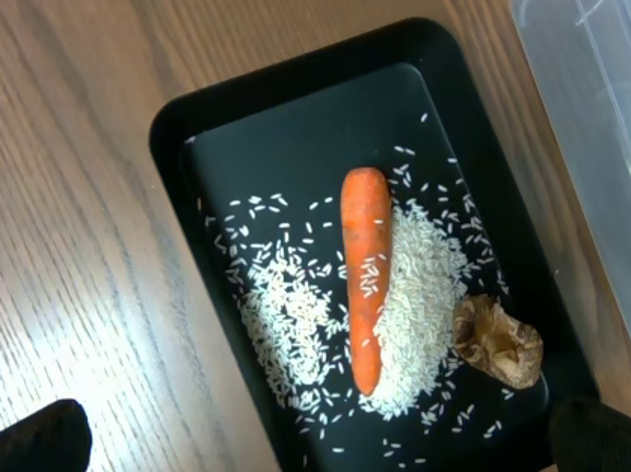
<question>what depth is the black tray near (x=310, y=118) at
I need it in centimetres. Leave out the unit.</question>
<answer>31.3</answer>
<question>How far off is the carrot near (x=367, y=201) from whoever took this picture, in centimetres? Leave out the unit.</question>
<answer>29.0</answer>
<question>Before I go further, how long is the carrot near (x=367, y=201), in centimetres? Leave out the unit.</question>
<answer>13.3</answer>
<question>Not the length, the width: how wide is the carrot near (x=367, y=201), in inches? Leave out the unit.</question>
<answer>1.0</answer>
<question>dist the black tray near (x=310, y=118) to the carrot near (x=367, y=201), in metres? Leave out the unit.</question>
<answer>0.069</answer>
